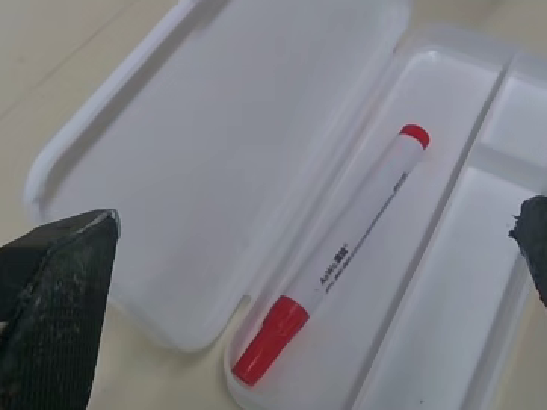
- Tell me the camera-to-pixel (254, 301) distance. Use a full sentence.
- The camera sees pixel (254, 301) at a depth of 23.1 centimeters.
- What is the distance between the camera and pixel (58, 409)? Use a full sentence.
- The distance between the lens and pixel (58, 409) is 7.5 centimeters.
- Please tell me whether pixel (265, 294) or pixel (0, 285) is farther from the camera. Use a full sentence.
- Of pixel (265, 294) and pixel (0, 285), the one with the larger depth is pixel (265, 294).
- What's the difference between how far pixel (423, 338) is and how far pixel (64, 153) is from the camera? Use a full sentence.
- From the viewpoint, pixel (423, 338) is farther than pixel (64, 153) by approximately 5.9 centimeters.
